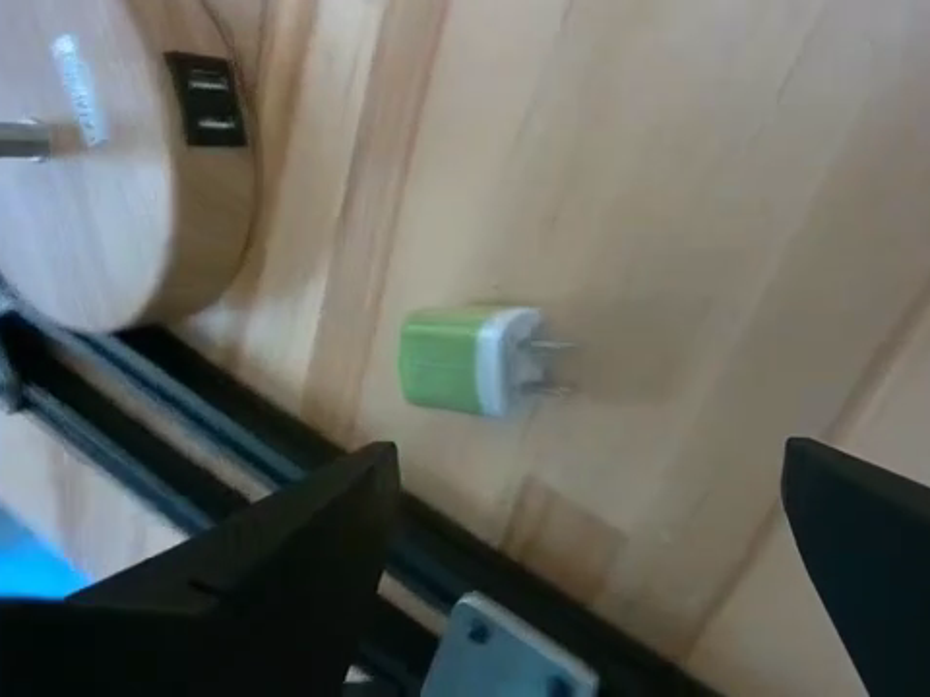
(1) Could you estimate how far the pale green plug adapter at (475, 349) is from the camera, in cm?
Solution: 16.6 centimeters
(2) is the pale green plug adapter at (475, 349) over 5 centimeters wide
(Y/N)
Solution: N
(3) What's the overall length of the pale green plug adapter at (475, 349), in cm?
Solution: 4.2 centimeters
